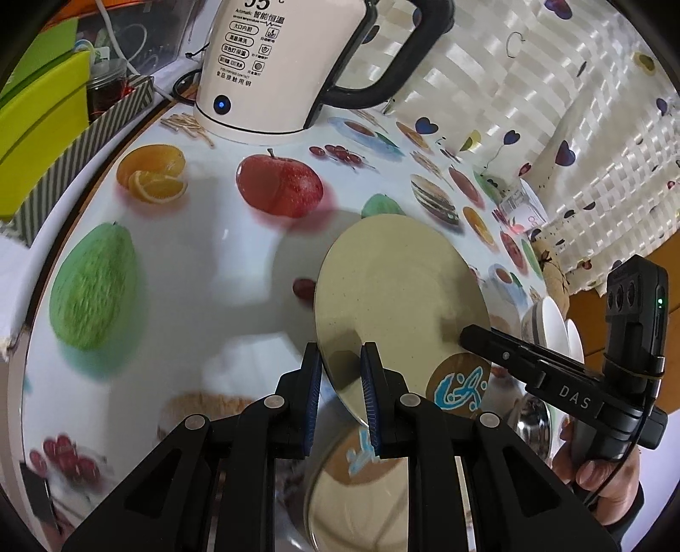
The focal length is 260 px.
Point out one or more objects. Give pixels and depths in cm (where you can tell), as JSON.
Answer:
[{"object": "plain beige plate", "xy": [400, 289], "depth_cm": 16.2}, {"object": "white electric kettle", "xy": [272, 64]}, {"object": "metal bowl", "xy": [531, 421]}]

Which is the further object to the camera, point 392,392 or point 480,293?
point 480,293

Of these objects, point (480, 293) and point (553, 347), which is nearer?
point (480, 293)

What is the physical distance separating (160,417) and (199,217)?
0.461 ft

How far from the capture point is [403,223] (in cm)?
17.4

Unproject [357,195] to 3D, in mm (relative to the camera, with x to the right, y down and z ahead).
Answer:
(20, -93, 261)

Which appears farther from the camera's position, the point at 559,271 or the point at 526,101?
the point at 559,271

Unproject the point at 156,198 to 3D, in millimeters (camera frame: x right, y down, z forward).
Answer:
(-140, -67, 158)

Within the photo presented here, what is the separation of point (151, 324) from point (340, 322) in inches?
4.53

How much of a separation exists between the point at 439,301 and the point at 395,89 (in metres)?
0.203

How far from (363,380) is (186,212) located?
0.550 feet

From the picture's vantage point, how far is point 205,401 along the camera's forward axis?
127mm

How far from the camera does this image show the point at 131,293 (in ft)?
0.420

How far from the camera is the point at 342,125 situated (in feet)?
1.067

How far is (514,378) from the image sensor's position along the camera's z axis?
0.874 ft

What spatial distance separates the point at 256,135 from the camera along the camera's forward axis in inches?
8.63

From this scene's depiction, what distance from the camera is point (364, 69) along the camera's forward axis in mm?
338

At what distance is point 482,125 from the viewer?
0.405 m
